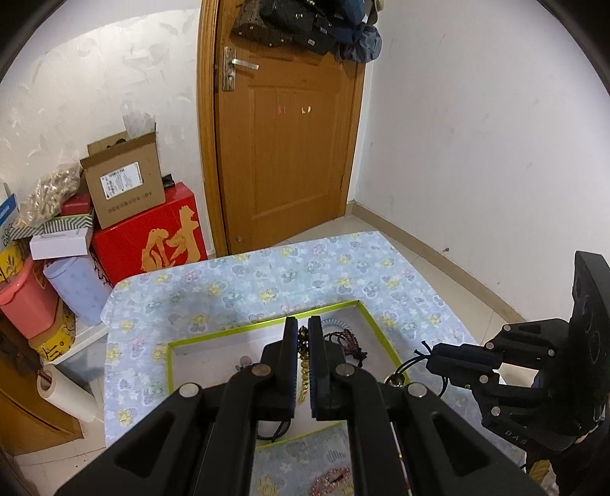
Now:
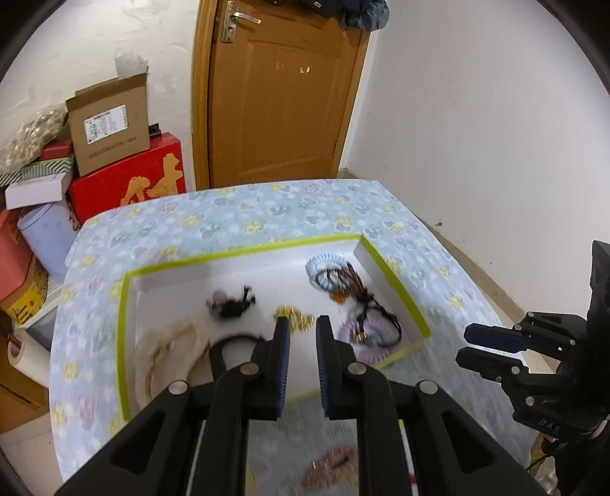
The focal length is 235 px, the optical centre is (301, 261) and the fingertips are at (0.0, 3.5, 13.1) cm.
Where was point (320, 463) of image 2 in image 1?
[322, 479]
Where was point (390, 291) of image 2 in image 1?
[380, 348]
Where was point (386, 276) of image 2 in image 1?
[377, 336]
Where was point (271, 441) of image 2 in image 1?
[286, 463]
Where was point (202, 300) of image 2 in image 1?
[232, 365]
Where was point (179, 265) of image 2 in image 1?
[211, 337]
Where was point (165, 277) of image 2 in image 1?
[201, 345]
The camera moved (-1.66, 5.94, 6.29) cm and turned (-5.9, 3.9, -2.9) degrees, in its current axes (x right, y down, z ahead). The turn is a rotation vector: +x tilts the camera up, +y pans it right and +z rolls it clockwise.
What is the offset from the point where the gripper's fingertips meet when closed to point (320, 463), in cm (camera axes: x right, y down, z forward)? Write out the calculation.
Same point in image 1: (322, 479)
Lens distortion: large, but it has little effect on this depth
Corrected for the turn = (322, 479) rotated by (5.9, -3.9, 2.9) degrees = (295, 438)
Parallax in x = 295 - 320 = -25 px
Pixels from centre = 295 - 301 = -6 px
Depth = (focal length * move right - pixels from centre * move ahead) / parallax = (235 * (-1.66) - (-6) * 6.29) / (-25) = (-390.1 - (-37.74)) / (-25) = -352.36 / (-25) = 14.1 cm
Right of the camera ≈ 1.6 cm
Down from the camera ≈ 16.8 cm
Offset = (right, down, depth) - fingertips = (1.6, 16.8, 14.1) - (0.0, 3.5, 13.1) = (1.6, 13.3, 1.0) cm
Would the fingertips close on that exact spot? no
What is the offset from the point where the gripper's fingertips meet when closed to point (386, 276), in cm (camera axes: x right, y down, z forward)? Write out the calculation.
Same point in image 1: (377, 336)
Lens distortion: too large to triangulate
Depth by eye ≈ 25.4 cm
Right of the camera ≈ 9.5 cm
Down from the camera ≈ 1.6 cm
Offset = (right, down, depth) - fingertips = (9.5, 1.6, 25.4) - (0.0, 3.5, 13.1) = (9.5, -1.9, 12.3) cm
Would the fingertips close on that exact spot? no
